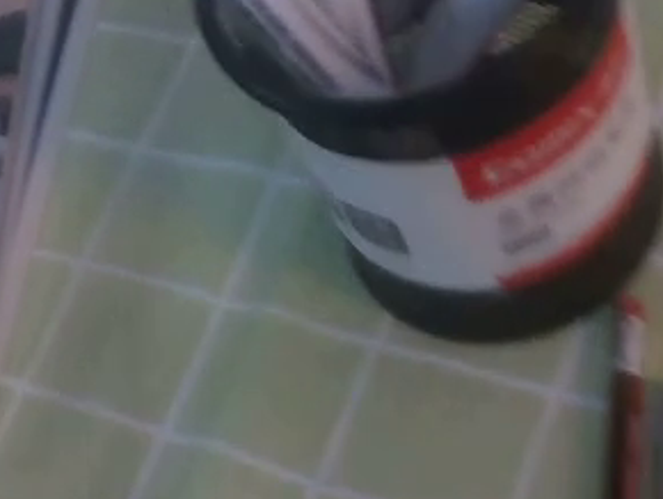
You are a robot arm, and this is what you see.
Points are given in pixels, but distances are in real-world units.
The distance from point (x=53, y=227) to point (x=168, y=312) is 53 mm.
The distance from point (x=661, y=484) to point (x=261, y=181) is 143 mm.
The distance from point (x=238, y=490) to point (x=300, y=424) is 23 mm.
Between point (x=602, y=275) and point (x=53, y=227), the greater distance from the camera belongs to point (x=53, y=227).
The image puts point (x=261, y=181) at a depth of 395 mm.
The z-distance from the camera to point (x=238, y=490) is 345 mm.
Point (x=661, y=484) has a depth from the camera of 313 mm.
